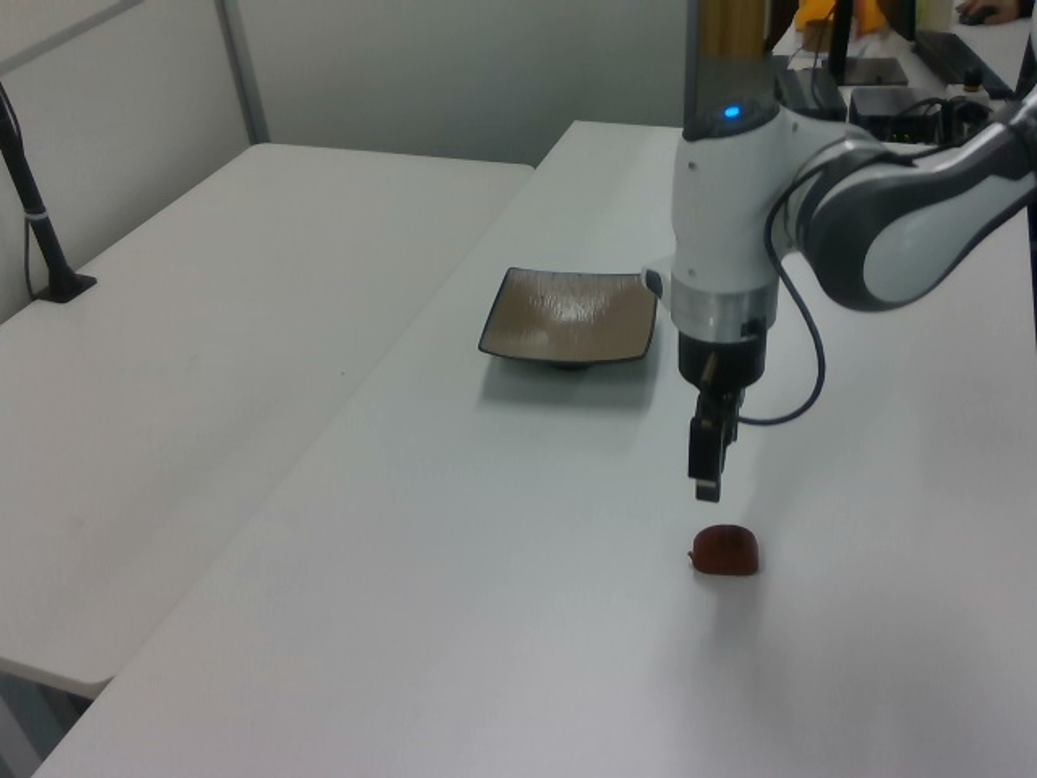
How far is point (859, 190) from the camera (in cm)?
69.0
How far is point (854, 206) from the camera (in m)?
0.68
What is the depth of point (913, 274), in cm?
68.2
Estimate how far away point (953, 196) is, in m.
0.67
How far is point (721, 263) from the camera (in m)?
0.77
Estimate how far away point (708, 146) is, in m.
0.72
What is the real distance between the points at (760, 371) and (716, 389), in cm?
4.2
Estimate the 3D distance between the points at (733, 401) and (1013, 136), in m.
0.31
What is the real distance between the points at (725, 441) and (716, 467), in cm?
3.2
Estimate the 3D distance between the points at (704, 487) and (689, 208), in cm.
26.3
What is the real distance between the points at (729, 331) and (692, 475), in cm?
13.7
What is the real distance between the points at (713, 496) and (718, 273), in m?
0.23
